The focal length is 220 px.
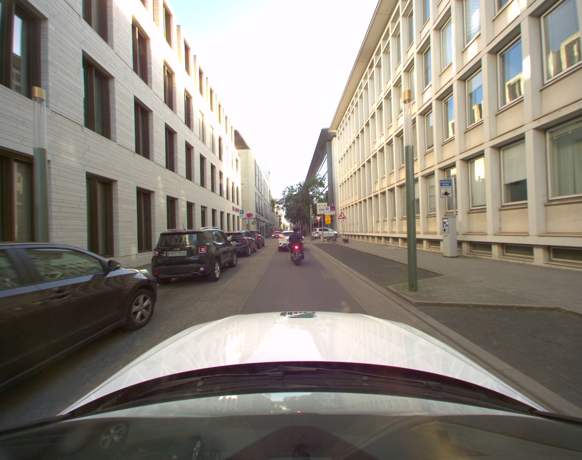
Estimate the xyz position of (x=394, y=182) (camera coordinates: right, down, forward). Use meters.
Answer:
(6.54, -3.01, 14.31)

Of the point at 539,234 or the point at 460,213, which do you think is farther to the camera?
the point at 460,213

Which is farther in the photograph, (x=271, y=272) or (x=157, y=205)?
(x=157, y=205)

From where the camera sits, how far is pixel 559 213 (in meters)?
5.81

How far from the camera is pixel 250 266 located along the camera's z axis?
9261 mm

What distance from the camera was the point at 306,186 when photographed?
145 ft

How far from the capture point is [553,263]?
5881 millimetres

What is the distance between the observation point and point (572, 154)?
19.3 feet

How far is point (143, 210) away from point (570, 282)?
15.0 m

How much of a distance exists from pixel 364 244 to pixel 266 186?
55904 mm

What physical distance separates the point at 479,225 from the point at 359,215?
13.6m

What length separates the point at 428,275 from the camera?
6.56 meters

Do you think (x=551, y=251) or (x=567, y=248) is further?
(x=551, y=251)

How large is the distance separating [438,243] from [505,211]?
11.9ft

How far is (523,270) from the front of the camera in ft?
19.3

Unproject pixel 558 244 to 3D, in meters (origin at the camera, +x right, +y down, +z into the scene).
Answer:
(6.85, 0.41, 5.67)

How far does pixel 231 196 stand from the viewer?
26245 millimetres

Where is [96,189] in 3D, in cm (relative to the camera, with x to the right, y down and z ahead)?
(-728, -143, 798)

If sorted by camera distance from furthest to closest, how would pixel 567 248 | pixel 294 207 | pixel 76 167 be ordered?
pixel 294 207, pixel 76 167, pixel 567 248

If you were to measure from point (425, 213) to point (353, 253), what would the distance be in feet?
14.1

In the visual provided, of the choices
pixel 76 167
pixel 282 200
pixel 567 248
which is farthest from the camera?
pixel 282 200

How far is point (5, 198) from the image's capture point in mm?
5559

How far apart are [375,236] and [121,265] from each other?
17.5 metres
